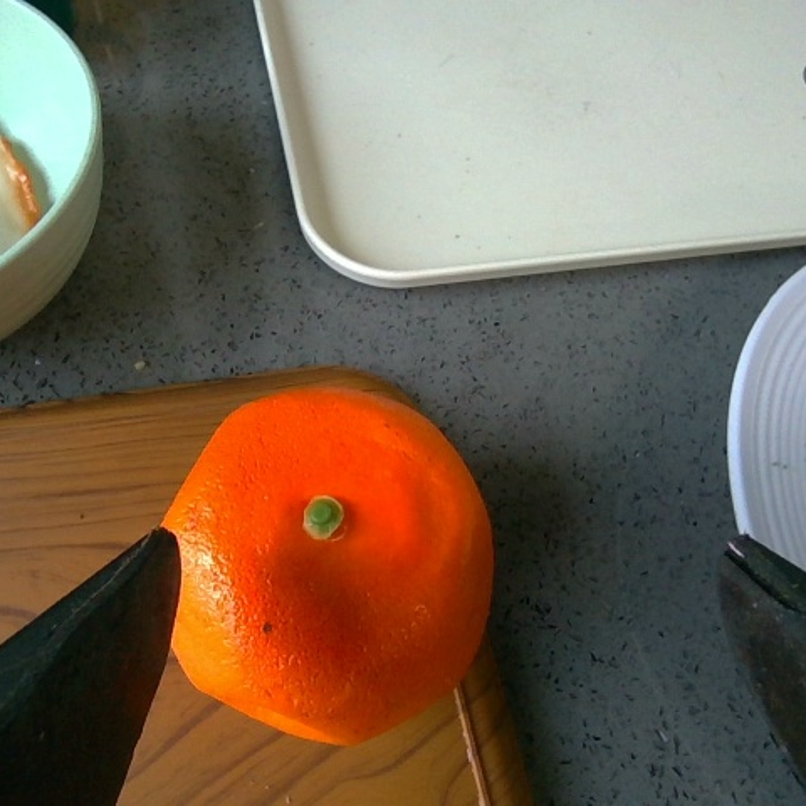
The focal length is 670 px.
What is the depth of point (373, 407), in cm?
13.7
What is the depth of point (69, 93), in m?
0.19
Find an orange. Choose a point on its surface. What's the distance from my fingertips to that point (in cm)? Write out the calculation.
Where the fingertips would meet: at (441, 553), depth ≈ 10.2 cm
Orange: at (326, 633), depth ≈ 11.7 cm
Forward = object depth - fingertip depth = 11.7 - 10.2 = 1.5 cm
Right of the fingertips ≈ -1.9 cm
Down from the fingertips ≈ 1.7 cm
Straight-line distance = √(forward² + right² + down²) = √(1.5² + (-1.9)² + 1.7²) = 3.0 cm
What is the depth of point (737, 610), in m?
0.10
